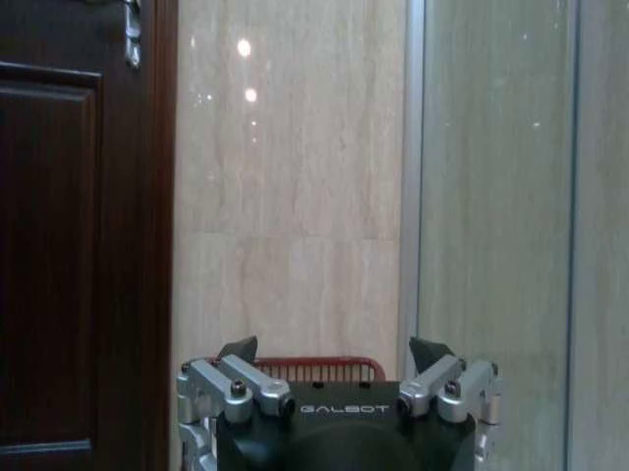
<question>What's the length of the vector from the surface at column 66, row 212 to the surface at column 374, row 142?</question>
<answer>67.1 cm</answer>
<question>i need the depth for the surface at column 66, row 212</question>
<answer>68.7 cm</answer>
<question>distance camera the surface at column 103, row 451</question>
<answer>69.8 cm</answer>
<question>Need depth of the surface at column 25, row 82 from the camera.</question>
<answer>67.8 cm</answer>
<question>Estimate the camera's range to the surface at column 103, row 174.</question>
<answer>69.6 cm</answer>
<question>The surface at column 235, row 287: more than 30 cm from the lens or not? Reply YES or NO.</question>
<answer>YES</answer>
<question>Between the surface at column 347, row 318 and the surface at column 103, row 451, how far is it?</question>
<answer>57.9 cm</answer>
